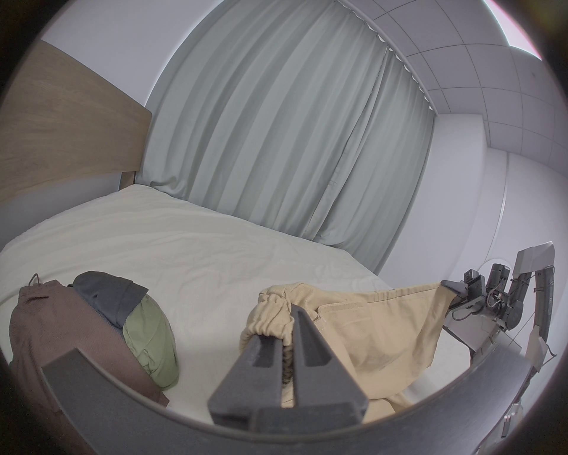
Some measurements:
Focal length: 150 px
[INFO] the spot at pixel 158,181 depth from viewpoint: 80 cm
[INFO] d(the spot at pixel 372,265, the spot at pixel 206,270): 204 cm
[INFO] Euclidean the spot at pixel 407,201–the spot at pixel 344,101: 146 cm
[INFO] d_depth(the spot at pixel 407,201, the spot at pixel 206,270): 123 cm
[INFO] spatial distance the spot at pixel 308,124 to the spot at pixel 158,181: 113 cm
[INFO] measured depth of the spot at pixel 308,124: 103 cm
